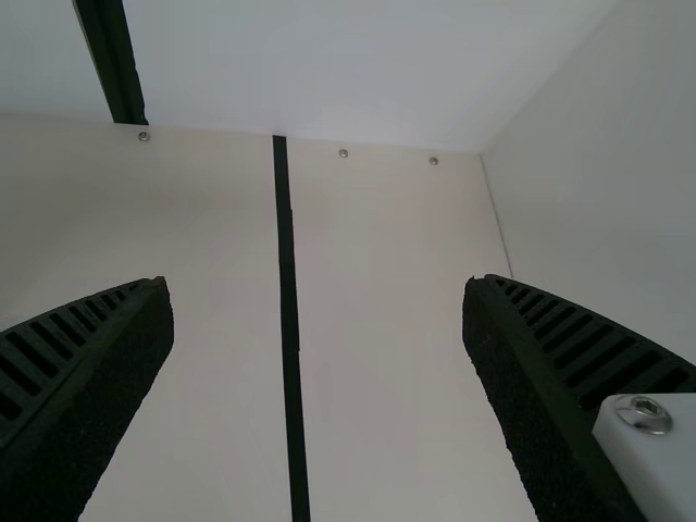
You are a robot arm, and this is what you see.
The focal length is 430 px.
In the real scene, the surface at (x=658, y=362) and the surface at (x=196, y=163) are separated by 538mm, point to point.
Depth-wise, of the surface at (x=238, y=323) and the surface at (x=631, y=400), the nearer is the surface at (x=631, y=400).
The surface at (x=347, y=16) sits 431mm from the camera.
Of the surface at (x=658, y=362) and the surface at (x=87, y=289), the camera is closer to the surface at (x=658, y=362).
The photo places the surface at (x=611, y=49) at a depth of 452mm.
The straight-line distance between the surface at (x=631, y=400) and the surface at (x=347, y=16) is 458mm.
